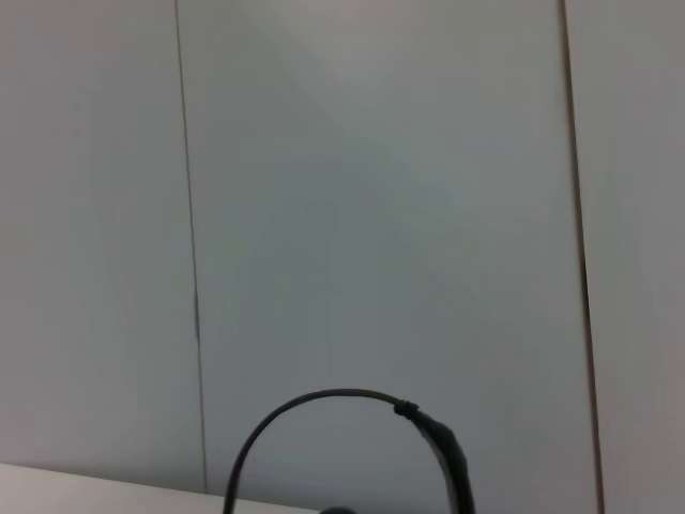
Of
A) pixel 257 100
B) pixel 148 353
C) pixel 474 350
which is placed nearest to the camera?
pixel 474 350

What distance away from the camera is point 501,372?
53.2cm

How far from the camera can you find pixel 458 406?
0.550 m

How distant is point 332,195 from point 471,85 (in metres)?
0.158

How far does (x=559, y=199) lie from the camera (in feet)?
1.665

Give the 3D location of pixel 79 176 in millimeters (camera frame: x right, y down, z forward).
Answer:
(-307, -94, 744)

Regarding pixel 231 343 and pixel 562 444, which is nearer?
pixel 562 444

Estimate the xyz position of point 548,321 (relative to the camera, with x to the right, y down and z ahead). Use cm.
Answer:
(15.7, 5.0, 51.3)

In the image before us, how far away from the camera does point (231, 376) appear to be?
2.171 ft

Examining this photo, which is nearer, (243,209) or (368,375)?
(368,375)

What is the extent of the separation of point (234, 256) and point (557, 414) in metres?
0.339

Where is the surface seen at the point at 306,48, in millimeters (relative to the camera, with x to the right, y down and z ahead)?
(-40, -197, 610)

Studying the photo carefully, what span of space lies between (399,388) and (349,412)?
5.9 centimetres

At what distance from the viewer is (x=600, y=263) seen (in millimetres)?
494

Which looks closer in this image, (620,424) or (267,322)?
(620,424)

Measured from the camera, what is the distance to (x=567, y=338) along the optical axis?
50.7 centimetres

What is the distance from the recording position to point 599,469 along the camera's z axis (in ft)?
1.635

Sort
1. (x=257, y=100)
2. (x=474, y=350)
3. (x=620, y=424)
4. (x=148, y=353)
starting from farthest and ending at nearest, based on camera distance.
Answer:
(x=148, y=353)
(x=257, y=100)
(x=474, y=350)
(x=620, y=424)

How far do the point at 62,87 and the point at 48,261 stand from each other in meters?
0.202

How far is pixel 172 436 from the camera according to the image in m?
0.695

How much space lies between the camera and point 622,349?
19.23 inches

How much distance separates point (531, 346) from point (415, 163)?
18.1 cm

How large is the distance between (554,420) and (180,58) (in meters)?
0.505
